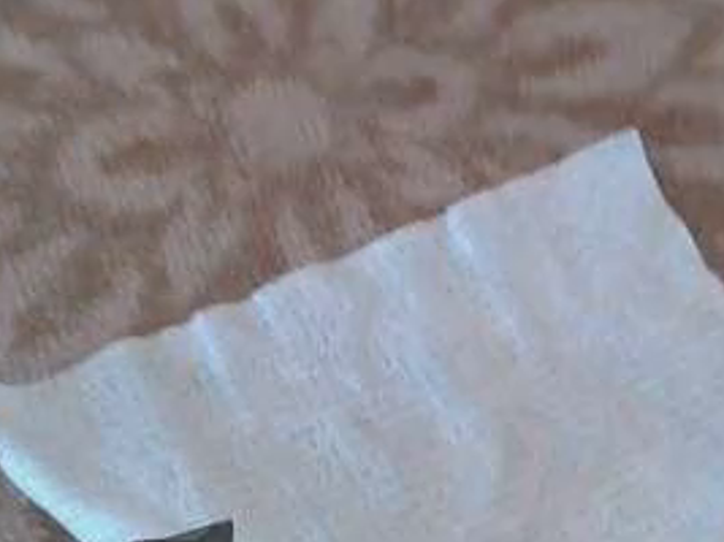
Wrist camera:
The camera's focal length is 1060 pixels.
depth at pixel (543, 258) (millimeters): 314
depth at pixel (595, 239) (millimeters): 320
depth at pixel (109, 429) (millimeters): 269
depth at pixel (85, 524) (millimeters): 256
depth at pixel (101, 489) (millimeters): 261
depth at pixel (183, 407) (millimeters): 275
